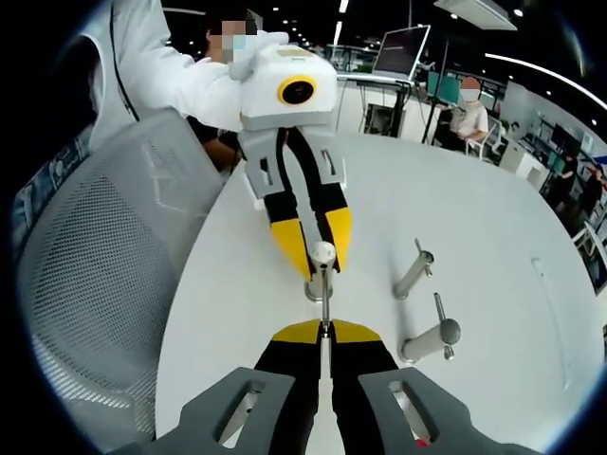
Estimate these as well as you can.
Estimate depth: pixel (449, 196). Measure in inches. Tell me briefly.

The z-distance from the camera to pixel (449, 196) is 12.5 in.

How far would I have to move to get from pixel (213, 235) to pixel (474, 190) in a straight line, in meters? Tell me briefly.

From pixel (213, 235) to pixel (474, 190) it is 0.520 m.

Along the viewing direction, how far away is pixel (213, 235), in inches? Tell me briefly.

The estimated depth of pixel (213, 235) from the camera is 9.0 in.

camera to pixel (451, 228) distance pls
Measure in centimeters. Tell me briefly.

The range from the camera to pixel (451, 228) is 25.6 cm.

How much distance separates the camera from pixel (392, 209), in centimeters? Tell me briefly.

Pixel (392, 209) sits 27.7 cm from the camera.

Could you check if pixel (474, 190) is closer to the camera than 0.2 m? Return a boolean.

false

